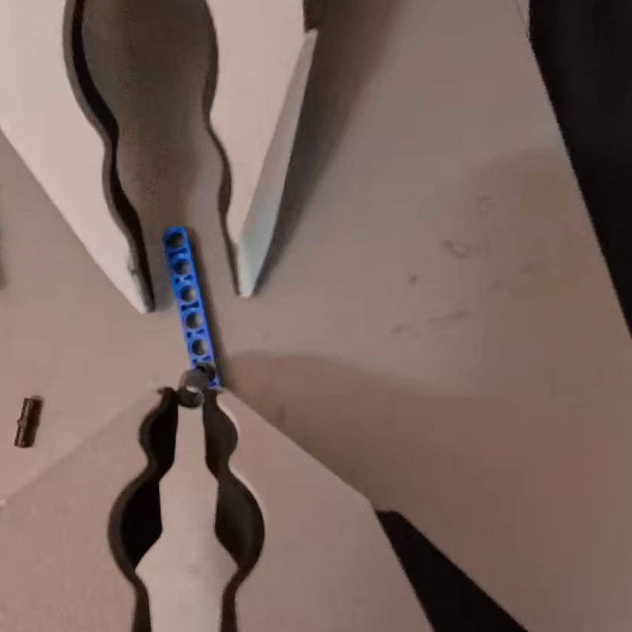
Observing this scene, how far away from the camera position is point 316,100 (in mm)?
199

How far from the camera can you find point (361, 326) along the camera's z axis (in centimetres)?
18.6

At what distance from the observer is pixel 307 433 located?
0.593ft

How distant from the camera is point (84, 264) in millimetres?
190

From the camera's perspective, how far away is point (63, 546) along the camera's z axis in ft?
0.257
